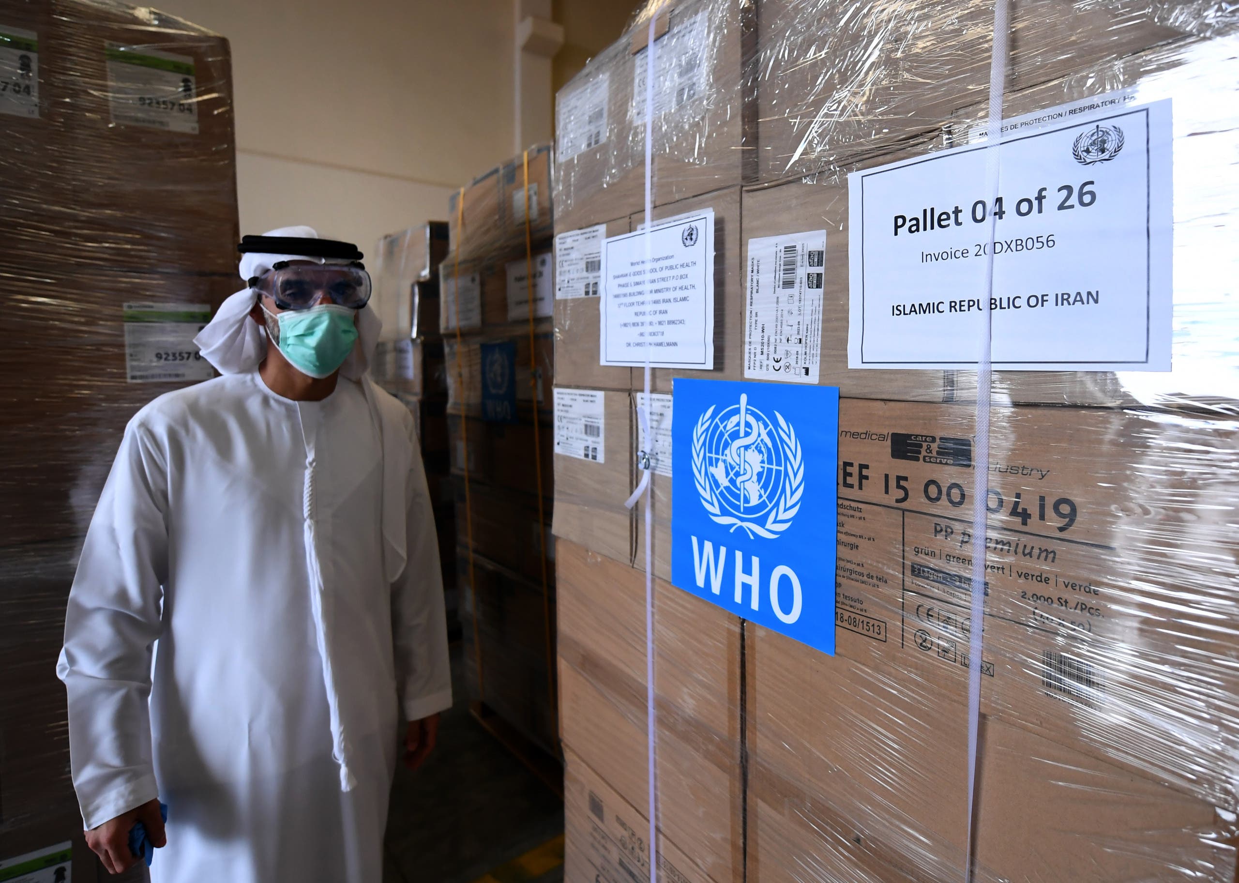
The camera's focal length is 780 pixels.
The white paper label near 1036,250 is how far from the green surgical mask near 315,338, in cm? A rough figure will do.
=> approx. 112 centimetres
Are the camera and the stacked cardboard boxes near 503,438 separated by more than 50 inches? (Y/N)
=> Y
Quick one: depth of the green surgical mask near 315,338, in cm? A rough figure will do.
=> approx. 135 centimetres
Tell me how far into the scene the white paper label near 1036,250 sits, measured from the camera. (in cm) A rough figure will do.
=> approx. 65 centimetres
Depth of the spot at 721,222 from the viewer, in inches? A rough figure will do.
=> approx. 36 inches
